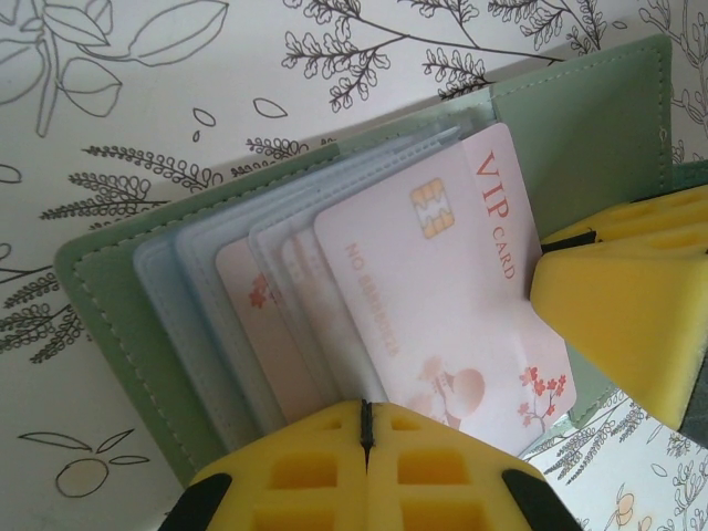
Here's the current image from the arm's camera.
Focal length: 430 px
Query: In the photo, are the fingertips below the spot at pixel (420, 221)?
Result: yes
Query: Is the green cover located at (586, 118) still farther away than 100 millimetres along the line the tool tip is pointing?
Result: no
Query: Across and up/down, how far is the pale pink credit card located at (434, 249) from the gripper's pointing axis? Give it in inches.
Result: 0.6 to the right / 1.3 up
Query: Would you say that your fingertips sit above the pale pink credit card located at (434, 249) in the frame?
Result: no
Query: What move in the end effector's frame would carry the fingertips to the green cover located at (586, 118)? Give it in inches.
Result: 2.5 to the right / 2.2 up / 2.4 forward
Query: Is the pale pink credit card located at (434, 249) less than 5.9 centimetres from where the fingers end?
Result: yes
